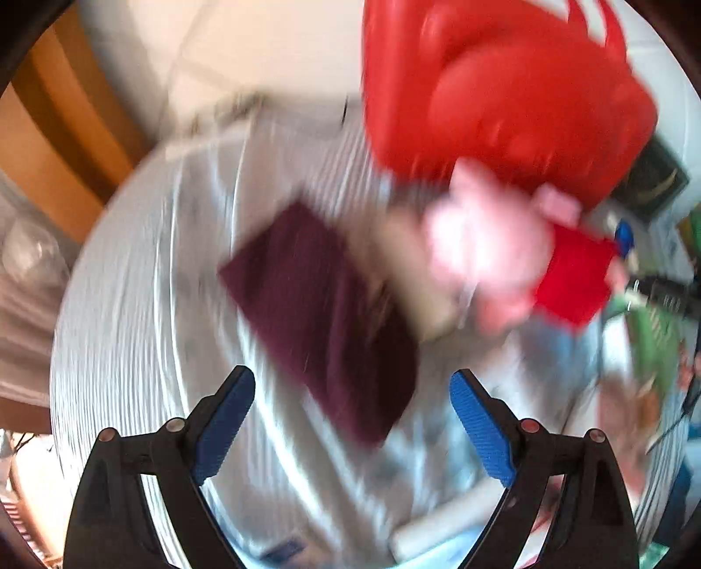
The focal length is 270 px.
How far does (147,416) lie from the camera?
20.2 cm

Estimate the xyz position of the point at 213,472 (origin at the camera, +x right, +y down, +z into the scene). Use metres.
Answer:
(-0.044, 0.057, 0.065)

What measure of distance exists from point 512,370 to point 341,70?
0.49m

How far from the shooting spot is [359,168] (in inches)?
11.87

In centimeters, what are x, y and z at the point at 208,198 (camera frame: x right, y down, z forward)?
(-17.9, -12.4, 29.4)

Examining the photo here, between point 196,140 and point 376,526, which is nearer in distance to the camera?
point 376,526

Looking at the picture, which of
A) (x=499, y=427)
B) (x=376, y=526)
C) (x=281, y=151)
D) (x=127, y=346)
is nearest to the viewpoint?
(x=499, y=427)

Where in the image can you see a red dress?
(577, 279)

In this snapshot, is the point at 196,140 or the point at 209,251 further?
the point at 196,140

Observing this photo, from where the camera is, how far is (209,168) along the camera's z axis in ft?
1.03

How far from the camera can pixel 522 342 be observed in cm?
21.5

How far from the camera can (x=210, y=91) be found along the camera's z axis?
35.2 centimetres

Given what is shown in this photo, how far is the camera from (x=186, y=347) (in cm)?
22.8

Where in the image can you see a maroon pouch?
(324,315)

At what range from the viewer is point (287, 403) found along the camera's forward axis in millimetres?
205

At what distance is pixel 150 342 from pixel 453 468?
323 mm

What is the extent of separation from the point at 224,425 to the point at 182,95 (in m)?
0.59

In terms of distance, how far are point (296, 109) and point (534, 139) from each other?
0.36 meters

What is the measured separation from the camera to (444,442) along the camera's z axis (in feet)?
0.64
